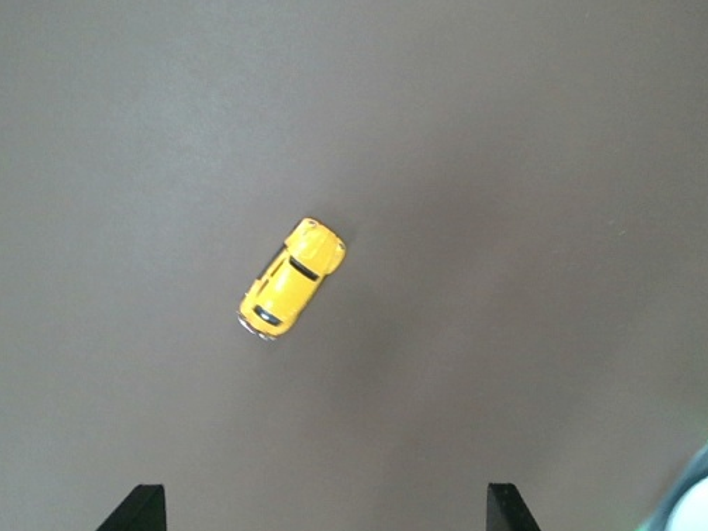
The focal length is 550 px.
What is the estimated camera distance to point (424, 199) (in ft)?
1.58

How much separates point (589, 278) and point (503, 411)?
15.3 centimetres

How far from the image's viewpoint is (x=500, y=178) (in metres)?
0.49

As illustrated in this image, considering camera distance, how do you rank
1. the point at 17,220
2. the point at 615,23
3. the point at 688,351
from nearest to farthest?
the point at 17,220 → the point at 615,23 → the point at 688,351

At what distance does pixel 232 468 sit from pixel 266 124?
310mm

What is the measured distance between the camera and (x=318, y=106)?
1.503ft

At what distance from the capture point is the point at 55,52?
426mm

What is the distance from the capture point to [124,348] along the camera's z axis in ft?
1.54

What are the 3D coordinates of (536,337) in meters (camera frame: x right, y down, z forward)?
(0.176, 0.069, 0.518)

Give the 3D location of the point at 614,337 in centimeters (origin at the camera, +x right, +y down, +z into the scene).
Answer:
(25.6, 7.1, 52.8)

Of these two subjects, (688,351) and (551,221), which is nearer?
(551,221)

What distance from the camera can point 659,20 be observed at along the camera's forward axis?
0.48 m

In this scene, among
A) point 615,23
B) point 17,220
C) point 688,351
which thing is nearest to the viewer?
point 17,220

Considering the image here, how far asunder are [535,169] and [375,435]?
28.7 centimetres

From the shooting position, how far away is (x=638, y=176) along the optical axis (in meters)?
0.50

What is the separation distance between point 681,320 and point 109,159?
0.55 m

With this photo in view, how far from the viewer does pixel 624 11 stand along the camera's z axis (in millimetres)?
478

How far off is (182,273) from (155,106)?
0.14 meters

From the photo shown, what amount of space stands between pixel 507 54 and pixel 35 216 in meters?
0.41

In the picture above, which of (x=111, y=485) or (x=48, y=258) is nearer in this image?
(x=48, y=258)

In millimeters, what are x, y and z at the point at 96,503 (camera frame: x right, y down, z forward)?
(-235, 217, 489)

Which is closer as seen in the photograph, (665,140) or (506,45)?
(506,45)

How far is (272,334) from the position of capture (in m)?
0.47
